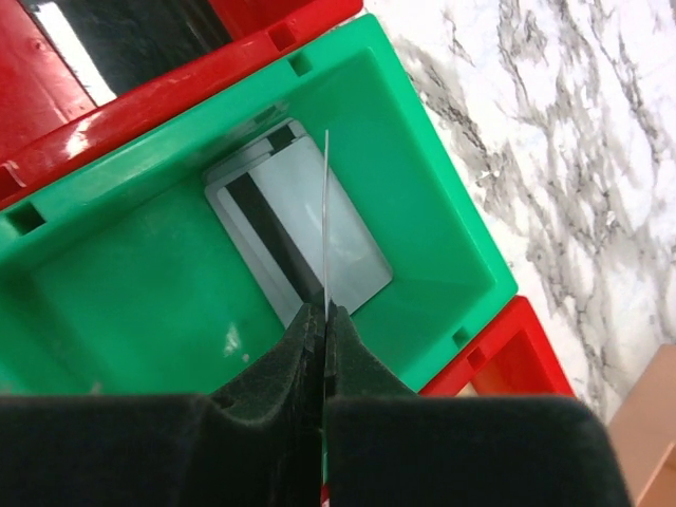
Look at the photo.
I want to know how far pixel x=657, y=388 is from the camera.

32.2 cm

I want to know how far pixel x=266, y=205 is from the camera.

21.2 cm

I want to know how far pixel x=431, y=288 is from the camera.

20.5 cm

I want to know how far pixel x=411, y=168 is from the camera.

17.3 cm

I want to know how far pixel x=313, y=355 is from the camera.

10.0 cm

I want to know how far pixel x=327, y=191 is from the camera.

22.5 cm

